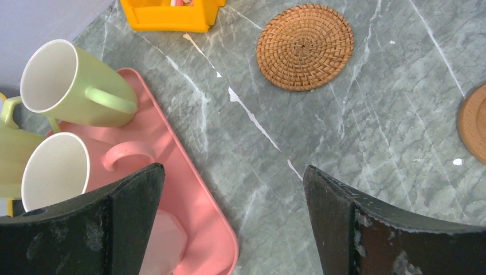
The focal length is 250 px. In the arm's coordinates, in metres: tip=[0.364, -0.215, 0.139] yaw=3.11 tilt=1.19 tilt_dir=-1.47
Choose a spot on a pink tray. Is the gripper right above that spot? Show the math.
Pink tray: pixel (188, 201)
Going straight down, the gripper lands at: (271, 186)
Offset right in the picture ≈ -0.097 m
Offset up in the picture ≈ -0.016 m
Picture right, in the arm's axes = (cos(yaw), sin(yaw)) = (cos(3.11), sin(3.11)) = (-1.000, 0.032)
Picture up, in the arm's axes = (-sin(yaw), cos(yaw)) = (-0.032, -1.000)
Move = offset right × picture right + offset up × picture up = -0.097 × (-1.000, 0.032) + (-0.016) × (-0.032, -1.000) = (0.098, 0.013) m
Target = tip + move = (0.364, -0.215) + (0.098, 0.013) = (0.462, -0.202) m
Length of the move = √(0.098² + 0.013²) = 0.099 m
Lined up (within 0.02 m)? 0.099 ≥ 0.02, so no
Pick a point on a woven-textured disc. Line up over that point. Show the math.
Woven-textured disc: pixel (306, 41)
Going straight down, the gripper lands at: (271, 186)
Offset right in the picture ≈ 0.046 m
Offset up in the picture ≈ 0.160 m
Picture right, in the arm's axes = (cos(yaw), sin(yaw)) = (cos(3.11), sin(3.11)) = (-1.000, 0.032)
Picture up, in the arm's axes = (-sin(yaw), cos(yaw)) = (-0.032, -1.000)
Move = offset right × picture right + offset up × picture up = 0.046 × (-1.000, 0.032) + 0.160 × (-0.032, -1.000) = (-0.051, -0.159) m
Target = tip + move = (0.364, -0.215) + (-0.051, -0.159) = (0.313, -0.374) m
Length of the move = √((-0.051)² + (-0.159)²) = 0.167 m
Lined up to begin with (within 0.02 m)? 0.167 ≥ 0.02, so no
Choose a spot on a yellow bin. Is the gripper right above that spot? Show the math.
Yellow bin: pixel (152, 15)
Going straight down, the gripper lands at: (271, 186)
Offset right in the picture ≈ -0.138 m
Offset up in the picture ≈ 0.212 m
Picture right, in the arm's axes = (cos(yaw), sin(yaw)) = (cos(3.11), sin(3.11)) = (-1.000, 0.032)
Picture up, in the arm's axes = (-sin(yaw), cos(yaw)) = (-0.032, -1.000)
Move = offset right × picture right + offset up × picture up = -0.138 × (-1.000, 0.032) + 0.212 × (-0.032, -1.000) = (0.131, -0.216) m
Target = tip + move = (0.364, -0.215) + (0.131, -0.216) = (0.495, -0.431) m
Length of the move = √(0.131² + (-0.216)²) = 0.253 m
Lined up (within 0.02 m)? 0.253 ≥ 0.02, so no
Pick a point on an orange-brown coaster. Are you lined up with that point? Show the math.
Orange-brown coaster: pixel (471, 121)
Going straight down, the gripper lands at: (271, 186)
Offset right in the picture ≈ 0.179 m
Offset up in the picture ≈ 0.052 m
Picture right, in the arm's axes = (cos(yaw), sin(yaw)) = (cos(3.11), sin(3.11)) = (-1.000, 0.032)
Picture up, in the arm's axes = (-sin(yaw), cos(yaw)) = (-0.032, -1.000)
Move = offset right × picture right + offset up × picture up = 0.179 × (-1.000, 0.032) + 0.052 × (-0.032, -1.000) = (-0.181, -0.046) m
Target = tip + move = (0.364, -0.215) + (-0.181, -0.046) = (0.183, -0.261) m
Length of the move = √((-0.181)² + (-0.046)²) = 0.187 m
Lined up (within 0.02 m)? 0.187 ≥ 0.02, so no
